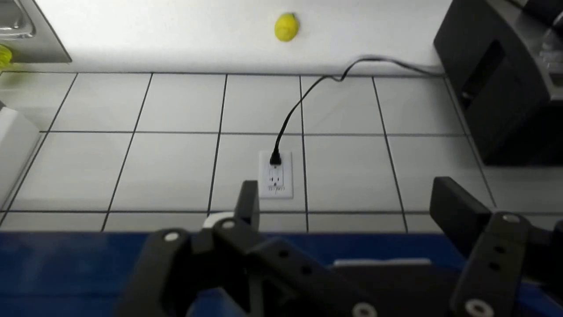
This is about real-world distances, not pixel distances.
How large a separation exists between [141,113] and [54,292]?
61.3cm

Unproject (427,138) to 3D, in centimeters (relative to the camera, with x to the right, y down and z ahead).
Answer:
(35.4, -4.1, 79.3)

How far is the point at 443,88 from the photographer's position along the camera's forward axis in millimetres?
891

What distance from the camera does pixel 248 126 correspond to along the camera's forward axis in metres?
0.789

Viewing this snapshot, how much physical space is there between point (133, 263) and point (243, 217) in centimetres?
19.3

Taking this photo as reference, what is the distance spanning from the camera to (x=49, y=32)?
0.773 meters

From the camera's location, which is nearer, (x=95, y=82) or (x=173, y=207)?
(x=173, y=207)

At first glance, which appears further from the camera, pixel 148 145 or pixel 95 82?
pixel 95 82

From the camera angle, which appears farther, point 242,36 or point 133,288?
point 242,36

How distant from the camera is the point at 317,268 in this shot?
84 mm

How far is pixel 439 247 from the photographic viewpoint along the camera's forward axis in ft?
0.940

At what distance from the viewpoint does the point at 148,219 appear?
64.1 cm

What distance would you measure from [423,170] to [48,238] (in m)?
0.698

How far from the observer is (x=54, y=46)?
805 mm

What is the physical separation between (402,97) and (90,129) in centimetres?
79.3

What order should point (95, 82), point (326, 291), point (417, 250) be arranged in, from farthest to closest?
point (95, 82) > point (417, 250) > point (326, 291)

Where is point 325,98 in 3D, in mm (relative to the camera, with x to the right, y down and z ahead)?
(109, -150, 856)

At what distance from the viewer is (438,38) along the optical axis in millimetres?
778

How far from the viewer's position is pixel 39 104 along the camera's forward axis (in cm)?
80.4

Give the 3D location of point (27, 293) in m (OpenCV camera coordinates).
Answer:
(-0.200, 0.107, 0.249)

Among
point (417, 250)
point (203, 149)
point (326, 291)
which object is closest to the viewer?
point (326, 291)

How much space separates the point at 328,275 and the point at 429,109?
86.4 cm

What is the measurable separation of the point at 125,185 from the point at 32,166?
8.53 inches
